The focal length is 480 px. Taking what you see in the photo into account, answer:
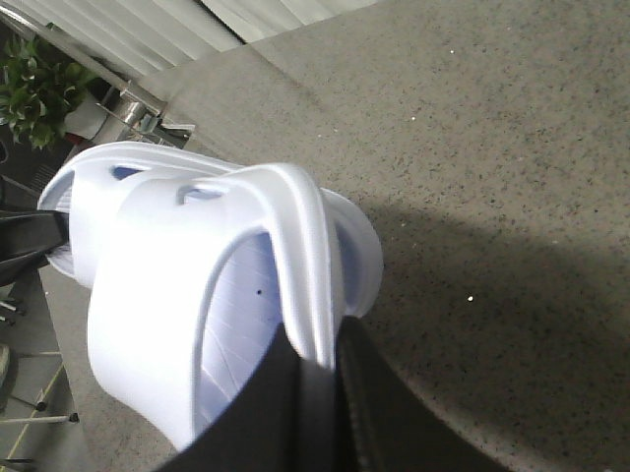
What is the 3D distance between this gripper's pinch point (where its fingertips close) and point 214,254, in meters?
0.04

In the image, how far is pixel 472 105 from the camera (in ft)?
1.24

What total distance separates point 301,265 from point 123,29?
4.367 feet

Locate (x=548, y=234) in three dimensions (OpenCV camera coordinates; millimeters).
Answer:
(133, 5, 281)

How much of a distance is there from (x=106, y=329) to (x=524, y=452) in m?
0.20

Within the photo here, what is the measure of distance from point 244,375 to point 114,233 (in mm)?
64

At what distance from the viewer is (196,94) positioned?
0.99 meters

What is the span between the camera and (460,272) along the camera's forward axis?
0.31 metres

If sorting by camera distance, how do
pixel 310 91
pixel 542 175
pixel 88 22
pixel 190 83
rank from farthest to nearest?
pixel 88 22, pixel 190 83, pixel 310 91, pixel 542 175

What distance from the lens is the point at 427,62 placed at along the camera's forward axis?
45.1cm

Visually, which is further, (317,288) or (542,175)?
(542,175)

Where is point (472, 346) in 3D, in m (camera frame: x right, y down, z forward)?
(0.089, 0.070, 0.281)

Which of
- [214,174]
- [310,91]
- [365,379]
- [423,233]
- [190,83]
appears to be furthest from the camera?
[190,83]

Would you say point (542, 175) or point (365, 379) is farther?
point (542, 175)

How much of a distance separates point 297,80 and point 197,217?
0.55 m

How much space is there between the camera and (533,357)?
0.25m

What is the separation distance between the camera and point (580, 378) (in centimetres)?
23.4

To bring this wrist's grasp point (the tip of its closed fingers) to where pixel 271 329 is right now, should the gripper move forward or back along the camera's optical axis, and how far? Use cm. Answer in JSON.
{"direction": "forward", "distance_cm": 4.2}

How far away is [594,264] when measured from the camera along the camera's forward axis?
10.03 inches

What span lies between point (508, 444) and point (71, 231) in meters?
0.27

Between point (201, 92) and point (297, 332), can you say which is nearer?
point (297, 332)

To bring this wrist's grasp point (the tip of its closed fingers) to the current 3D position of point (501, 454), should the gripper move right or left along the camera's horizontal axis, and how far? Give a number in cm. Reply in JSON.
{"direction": "right", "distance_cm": 9.0}

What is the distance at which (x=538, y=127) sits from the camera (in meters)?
0.32

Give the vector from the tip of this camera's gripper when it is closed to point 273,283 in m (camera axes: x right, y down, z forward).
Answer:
(-0.016, -0.012, 0.045)

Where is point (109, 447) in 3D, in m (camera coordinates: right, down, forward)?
(-0.232, 0.246, 0.539)

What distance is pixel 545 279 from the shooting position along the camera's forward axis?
0.884ft

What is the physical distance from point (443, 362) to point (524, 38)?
0.26 m
